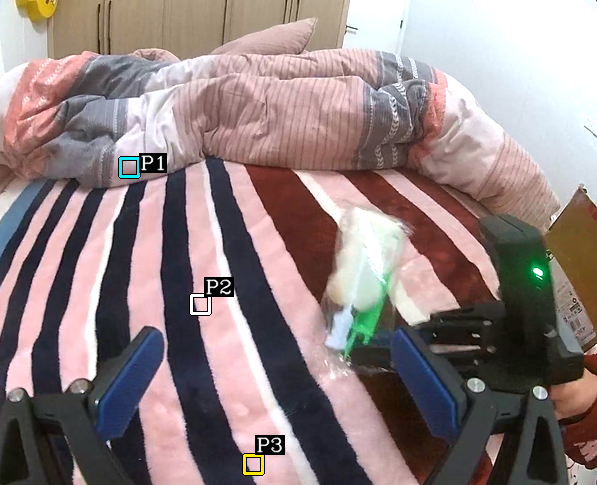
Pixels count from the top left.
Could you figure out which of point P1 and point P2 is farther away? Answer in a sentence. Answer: It would be point P1.
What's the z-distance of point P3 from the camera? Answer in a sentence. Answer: I'd say 5.3 inches.
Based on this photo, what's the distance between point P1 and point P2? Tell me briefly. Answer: Roughly 10.9 inches in a straight line.
